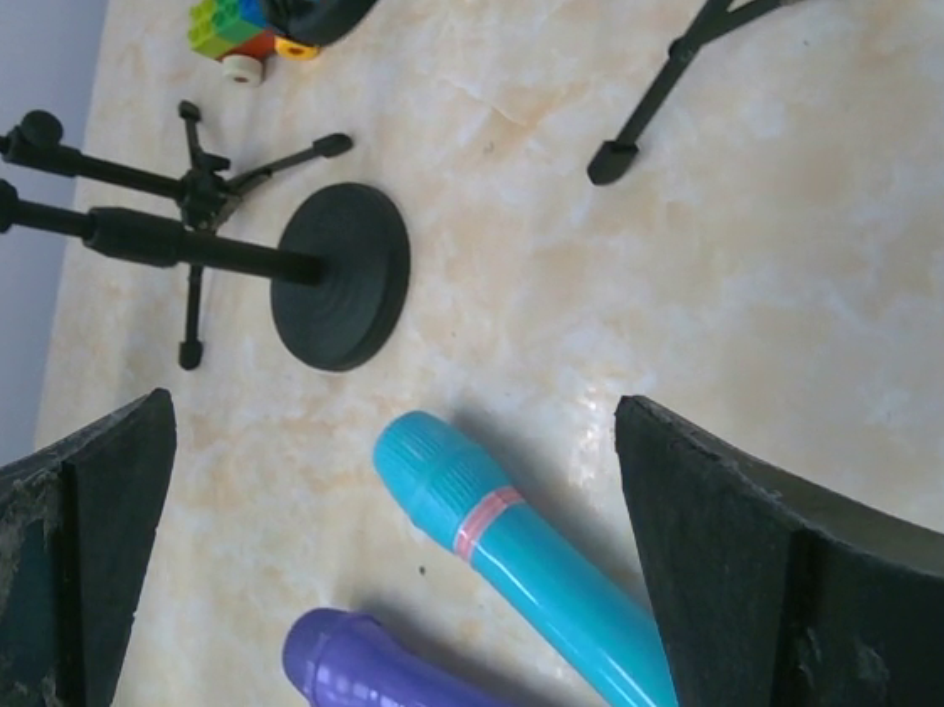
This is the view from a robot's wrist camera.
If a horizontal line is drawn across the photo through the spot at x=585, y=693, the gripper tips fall above it.
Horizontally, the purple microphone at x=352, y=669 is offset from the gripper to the left.
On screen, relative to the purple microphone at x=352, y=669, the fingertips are higher.
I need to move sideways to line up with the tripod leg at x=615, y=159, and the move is 8.7 centimeters to the right.
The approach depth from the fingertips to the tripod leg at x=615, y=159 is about 15.8 centimeters.
